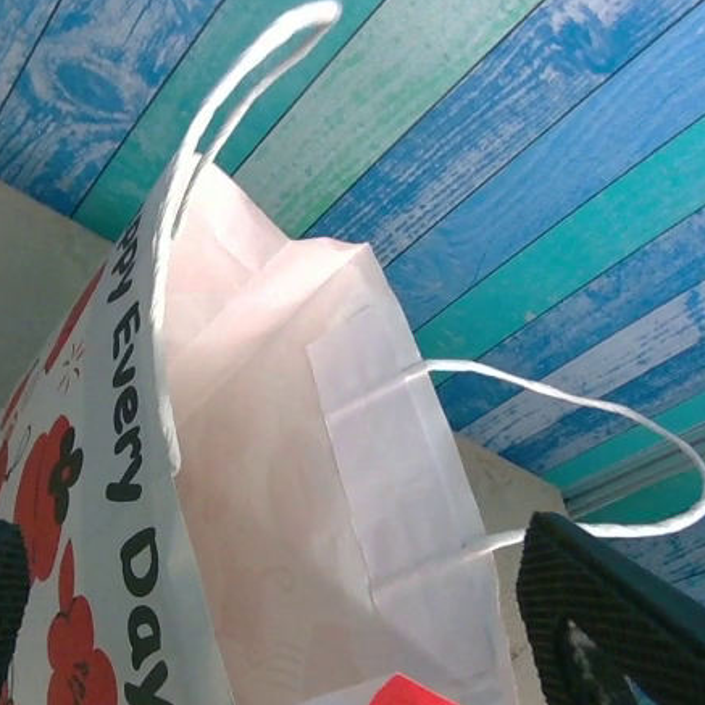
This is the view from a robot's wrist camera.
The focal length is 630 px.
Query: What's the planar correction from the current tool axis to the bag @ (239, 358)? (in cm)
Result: 1.8 centimeters to the left / 9.3 centimeters down
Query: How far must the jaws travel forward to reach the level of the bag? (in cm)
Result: roughly 22.4 centimeters
